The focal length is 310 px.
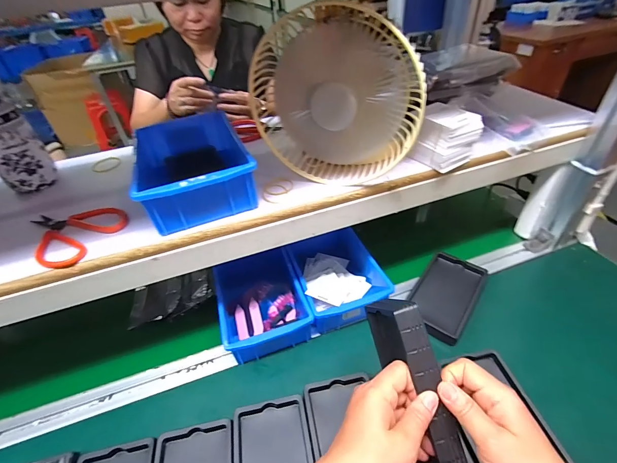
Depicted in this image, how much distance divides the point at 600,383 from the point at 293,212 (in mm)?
681

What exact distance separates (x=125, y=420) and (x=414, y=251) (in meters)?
0.833

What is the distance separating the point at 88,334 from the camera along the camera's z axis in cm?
80.4

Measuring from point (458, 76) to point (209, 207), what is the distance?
484mm

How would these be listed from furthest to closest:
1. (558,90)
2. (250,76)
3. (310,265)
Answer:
(558,90) → (310,265) → (250,76)

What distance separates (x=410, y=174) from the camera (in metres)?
0.421

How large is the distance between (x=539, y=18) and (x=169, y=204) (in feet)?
9.123

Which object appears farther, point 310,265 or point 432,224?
point 432,224

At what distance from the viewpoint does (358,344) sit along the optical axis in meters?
0.499

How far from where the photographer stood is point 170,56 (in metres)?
0.893

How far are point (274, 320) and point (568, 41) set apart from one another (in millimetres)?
2406

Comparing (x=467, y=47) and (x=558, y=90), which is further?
(x=558, y=90)

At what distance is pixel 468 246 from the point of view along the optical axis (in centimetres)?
66.8

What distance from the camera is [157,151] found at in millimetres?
464

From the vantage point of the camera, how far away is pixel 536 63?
1870 mm

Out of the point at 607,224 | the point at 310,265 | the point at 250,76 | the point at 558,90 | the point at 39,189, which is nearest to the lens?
the point at 250,76

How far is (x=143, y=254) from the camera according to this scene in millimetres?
353

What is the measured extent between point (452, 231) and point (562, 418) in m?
0.487

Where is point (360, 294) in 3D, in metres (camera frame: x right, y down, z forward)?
(0.086, 0.104, 0.521)

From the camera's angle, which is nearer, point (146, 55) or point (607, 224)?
point (146, 55)

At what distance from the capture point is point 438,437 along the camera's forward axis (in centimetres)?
28.3

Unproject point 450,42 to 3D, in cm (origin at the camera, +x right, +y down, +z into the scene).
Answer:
(30.7, -40.8, 67.7)

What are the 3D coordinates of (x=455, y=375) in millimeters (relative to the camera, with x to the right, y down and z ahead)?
(138, 135, 294)
